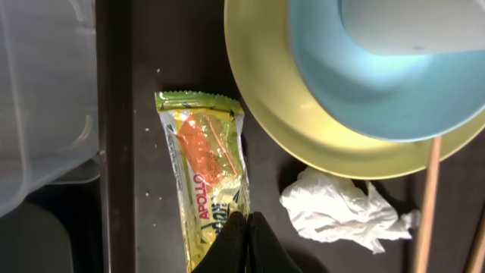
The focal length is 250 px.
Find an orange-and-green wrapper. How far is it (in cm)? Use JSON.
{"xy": [208, 162], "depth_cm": 15.7}
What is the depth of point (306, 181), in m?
0.152
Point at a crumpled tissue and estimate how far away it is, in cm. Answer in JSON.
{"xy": [341, 212], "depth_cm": 15.6}
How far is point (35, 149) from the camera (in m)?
0.140
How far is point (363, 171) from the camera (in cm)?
15.8
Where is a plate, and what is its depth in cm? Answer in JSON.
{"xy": [265, 98], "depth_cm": 15.3}
